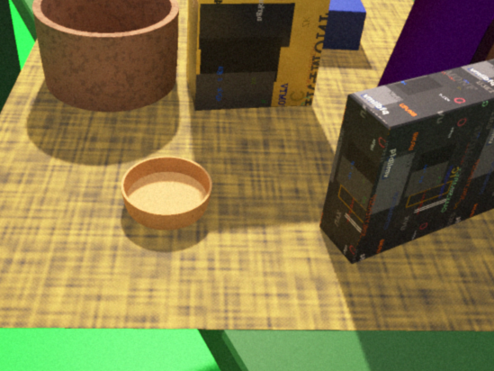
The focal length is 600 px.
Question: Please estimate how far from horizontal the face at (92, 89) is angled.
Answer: 88°.

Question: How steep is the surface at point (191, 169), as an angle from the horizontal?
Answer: 83°.

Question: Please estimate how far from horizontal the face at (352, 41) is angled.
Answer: 90°.

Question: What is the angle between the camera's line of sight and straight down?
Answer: 50°.

